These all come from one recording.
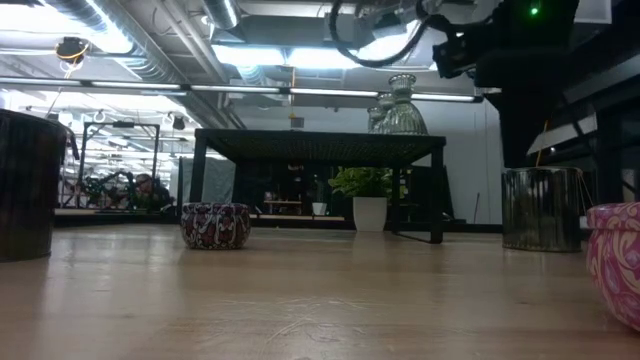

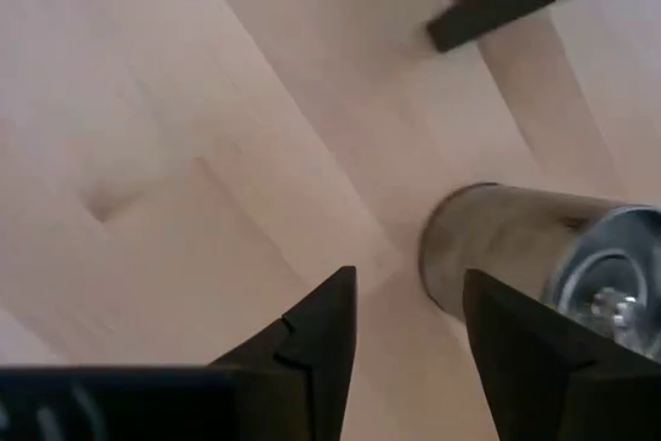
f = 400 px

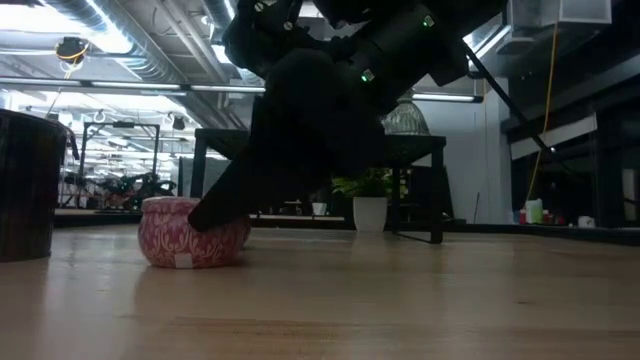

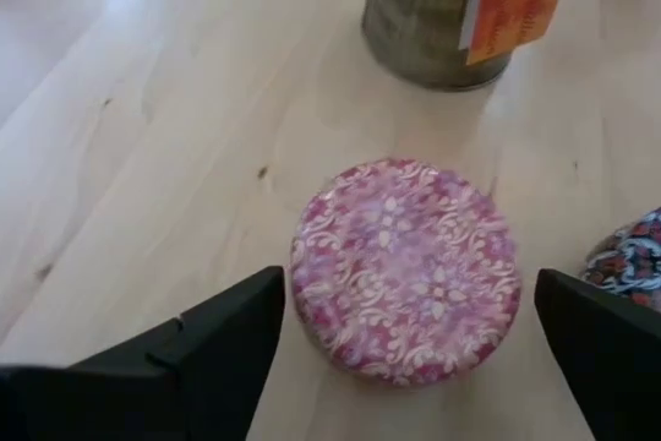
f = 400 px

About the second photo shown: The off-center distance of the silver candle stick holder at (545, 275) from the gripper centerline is forty-five millimetres right.
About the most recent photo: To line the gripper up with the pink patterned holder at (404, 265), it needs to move four millimetres left.
